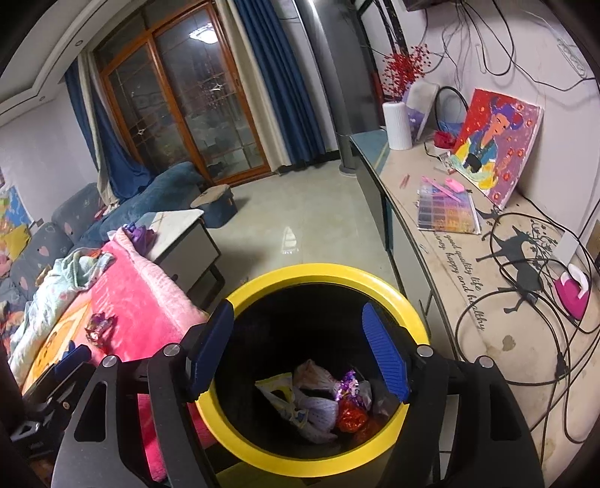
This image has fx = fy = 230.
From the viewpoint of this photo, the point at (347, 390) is 13.7 in away.
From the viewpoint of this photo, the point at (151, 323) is 10.7 in away.
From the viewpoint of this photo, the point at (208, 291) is 43.5 in away.
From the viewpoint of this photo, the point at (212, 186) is 97.2 in away.
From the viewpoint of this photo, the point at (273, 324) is 13.7 in away.
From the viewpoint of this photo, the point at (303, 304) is 13.6 in away.
